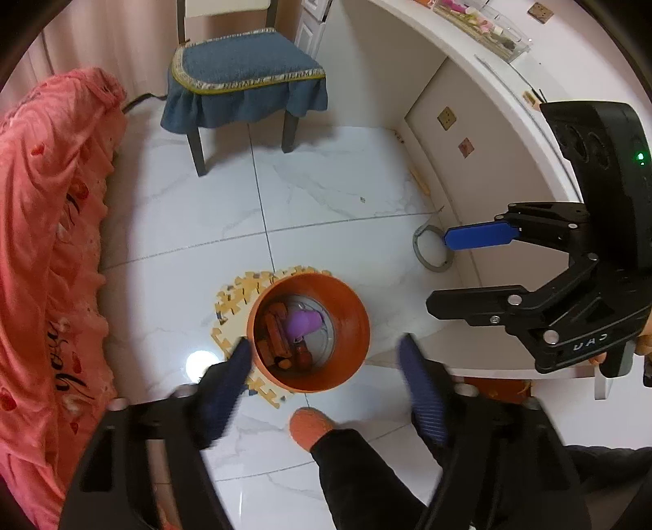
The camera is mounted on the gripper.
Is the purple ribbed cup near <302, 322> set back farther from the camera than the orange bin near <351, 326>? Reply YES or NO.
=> YES
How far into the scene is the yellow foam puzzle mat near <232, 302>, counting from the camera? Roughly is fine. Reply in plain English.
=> From the viewpoint of this photo, the yellow foam puzzle mat near <232, 302> is 27 in away.
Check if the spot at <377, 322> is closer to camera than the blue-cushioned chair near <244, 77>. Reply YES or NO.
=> NO
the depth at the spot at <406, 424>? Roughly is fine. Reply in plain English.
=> In camera coordinates, the spot at <406, 424> has a depth of 30 in.
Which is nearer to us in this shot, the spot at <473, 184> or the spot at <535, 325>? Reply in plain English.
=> Of the spot at <473, 184> and the spot at <535, 325>, nearest the camera position is the spot at <535, 325>.
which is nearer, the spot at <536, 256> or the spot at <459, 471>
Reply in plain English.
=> Looking at the spot at <536, 256> and the spot at <459, 471>, what sits nearer the lens is the spot at <459, 471>.
